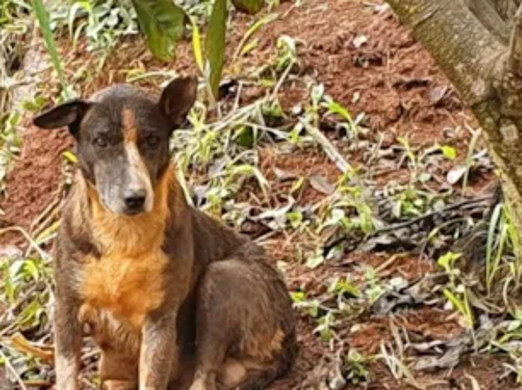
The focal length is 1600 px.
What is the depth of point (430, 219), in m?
4.93
